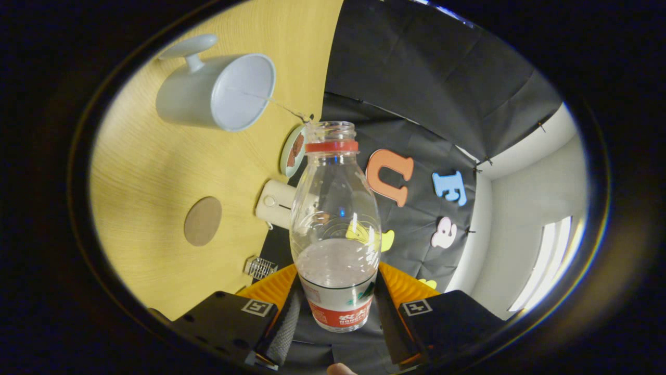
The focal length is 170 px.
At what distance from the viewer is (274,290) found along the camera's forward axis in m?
0.089

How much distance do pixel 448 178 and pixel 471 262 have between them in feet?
4.053

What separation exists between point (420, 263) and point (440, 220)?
1.261 ft

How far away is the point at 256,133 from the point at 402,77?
917 mm

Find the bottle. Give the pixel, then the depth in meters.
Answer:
(334, 229), 0.088 meters

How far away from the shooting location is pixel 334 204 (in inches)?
3.49

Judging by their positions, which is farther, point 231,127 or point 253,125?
point 253,125

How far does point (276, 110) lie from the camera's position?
1.188 feet

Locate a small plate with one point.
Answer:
(293, 151)

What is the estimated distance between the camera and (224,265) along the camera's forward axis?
32.4 centimetres

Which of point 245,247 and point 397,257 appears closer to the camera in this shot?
point 245,247

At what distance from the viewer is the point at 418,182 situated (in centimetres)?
103.8

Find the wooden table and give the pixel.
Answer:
(151, 166)

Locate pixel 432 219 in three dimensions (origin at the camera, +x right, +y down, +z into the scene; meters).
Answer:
(0.640, 0.196, 1.032)

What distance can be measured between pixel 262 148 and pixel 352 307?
415 mm

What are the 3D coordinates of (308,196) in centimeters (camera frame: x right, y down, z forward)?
(-1.6, 0.2, 9.2)

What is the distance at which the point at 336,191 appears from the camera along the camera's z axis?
0.090 m

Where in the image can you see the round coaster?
(202,220)

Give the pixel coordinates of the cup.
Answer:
(219, 91)

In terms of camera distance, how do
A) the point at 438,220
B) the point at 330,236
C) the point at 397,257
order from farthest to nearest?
the point at 438,220
the point at 397,257
the point at 330,236

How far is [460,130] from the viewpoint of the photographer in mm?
980

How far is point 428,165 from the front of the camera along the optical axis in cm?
110.1
